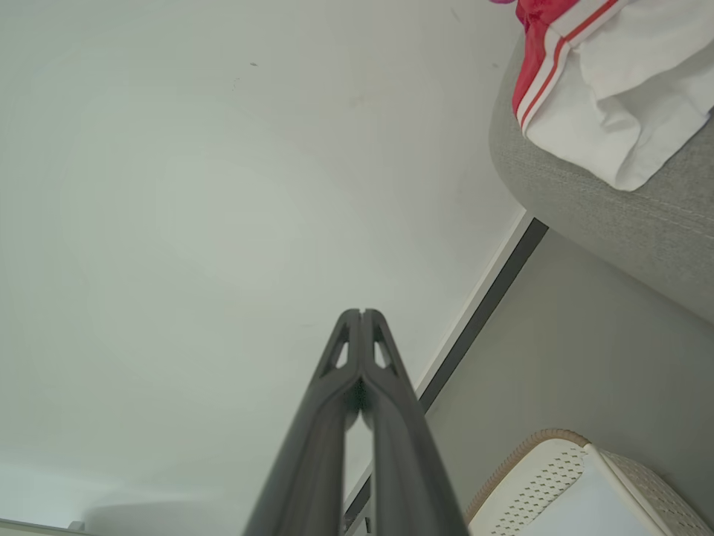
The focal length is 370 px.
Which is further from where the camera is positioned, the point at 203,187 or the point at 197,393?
the point at 197,393

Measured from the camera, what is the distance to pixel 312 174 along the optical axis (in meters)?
0.62

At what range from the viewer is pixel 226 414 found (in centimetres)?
83.3

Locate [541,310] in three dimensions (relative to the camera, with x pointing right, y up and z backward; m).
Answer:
(0.345, -0.078, -0.664)

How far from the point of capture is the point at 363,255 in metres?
0.70

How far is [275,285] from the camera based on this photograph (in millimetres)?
706

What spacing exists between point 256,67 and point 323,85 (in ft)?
0.33

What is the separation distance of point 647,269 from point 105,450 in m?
1.10

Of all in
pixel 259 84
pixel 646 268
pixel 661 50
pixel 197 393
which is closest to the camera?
pixel 661 50

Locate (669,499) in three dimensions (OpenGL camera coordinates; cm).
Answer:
(32.2, -23.7, -33.2)

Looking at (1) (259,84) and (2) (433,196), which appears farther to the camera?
(2) (433,196)

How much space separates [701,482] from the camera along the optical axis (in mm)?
356

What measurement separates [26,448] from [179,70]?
0.92m

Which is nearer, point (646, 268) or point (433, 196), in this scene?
point (646, 268)

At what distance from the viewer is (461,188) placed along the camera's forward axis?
0.66 meters

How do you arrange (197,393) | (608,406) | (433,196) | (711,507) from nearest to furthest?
(711,507)
(608,406)
(433,196)
(197,393)

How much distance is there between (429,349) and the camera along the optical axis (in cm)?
81.5

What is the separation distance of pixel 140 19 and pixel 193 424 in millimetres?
785

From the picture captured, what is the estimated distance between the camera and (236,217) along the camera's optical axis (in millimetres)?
643

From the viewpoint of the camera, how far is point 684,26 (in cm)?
16.4

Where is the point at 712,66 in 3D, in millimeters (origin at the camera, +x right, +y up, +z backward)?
(159, 90, -155)

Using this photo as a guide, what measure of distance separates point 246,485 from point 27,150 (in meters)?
0.89

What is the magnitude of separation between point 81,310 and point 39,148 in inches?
11.42
